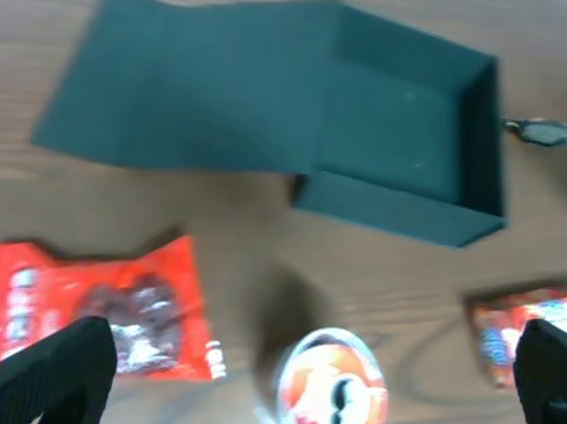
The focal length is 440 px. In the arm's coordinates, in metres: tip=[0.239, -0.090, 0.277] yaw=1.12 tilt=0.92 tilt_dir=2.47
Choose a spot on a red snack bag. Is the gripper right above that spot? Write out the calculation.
Red snack bag: at (41, 292)
Where the gripper would land: (210, 373)
Offset right in the image ≈ -0.123 m
Offset up in the image ≈ 0.049 m
Image right, in the arm's axes = (cos(yaw), sin(yaw)) = (cos(1.12), sin(1.12)) = (0.436, 0.900)
Image up, in the arm's axes = (-sin(yaw), cos(yaw)) = (-0.900, 0.436)
Move = offset right × image right + offset up × image up = -0.123 × (0.436, 0.900) + 0.049 × (-0.900, 0.436) = (-0.098, -0.089) m
Goal = tip + move = (0.239, -0.090) + (-0.098, -0.089) = (0.141, -0.179) m
Distance to move = √((-0.098)² + (-0.089)²) = 0.132 m
Lined up (within 0.02 m)? 0.132 ≥ 0.02, so no
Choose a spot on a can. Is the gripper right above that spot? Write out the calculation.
Can: at (327, 378)
Where the gripper would land: (210, 373)
Offset right in the image ≈ 0.073 m
Offset up in the image ≈ -0.004 m
Image right, in the arm's axes = (cos(yaw), sin(yaw)) = (cos(1.12), sin(1.12)) = (0.436, 0.900)
Image up, in the arm's axes = (-sin(yaw), cos(yaw)) = (-0.900, 0.436)
Move = offset right × image right + offset up × image up = 0.073 × (0.436, 0.900) + (-0.004) × (-0.900, 0.436) = (0.035, 0.064) m
Goal = tip + move = (0.239, -0.090) + (0.035, 0.064) = (0.274, -0.026) m
Distance to move = √(0.035² + 0.064²) = 0.073 m
Lined up (within 0.02 m)? 0.073 ≥ 0.02, so no
